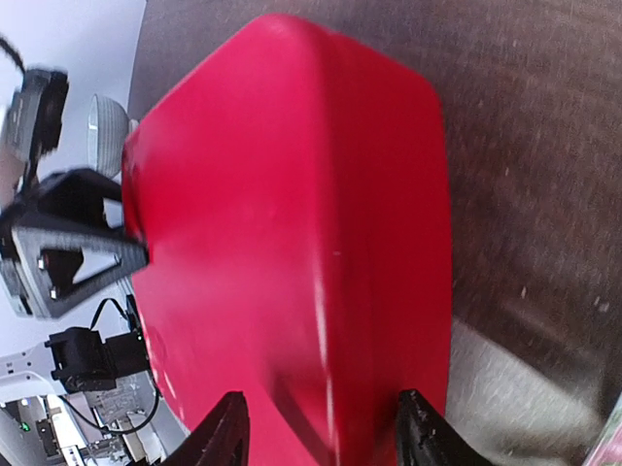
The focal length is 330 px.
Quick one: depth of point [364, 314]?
~7 cm.
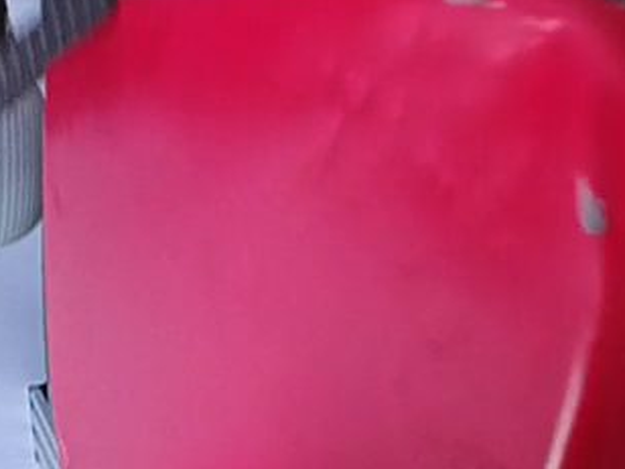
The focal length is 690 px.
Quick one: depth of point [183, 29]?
~11 cm.
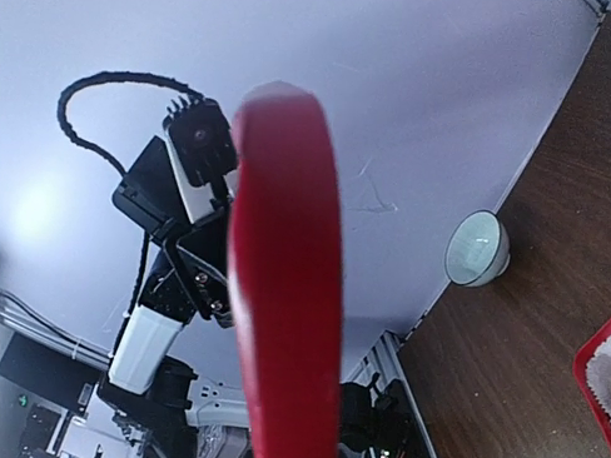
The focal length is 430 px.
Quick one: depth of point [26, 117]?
~55 cm.
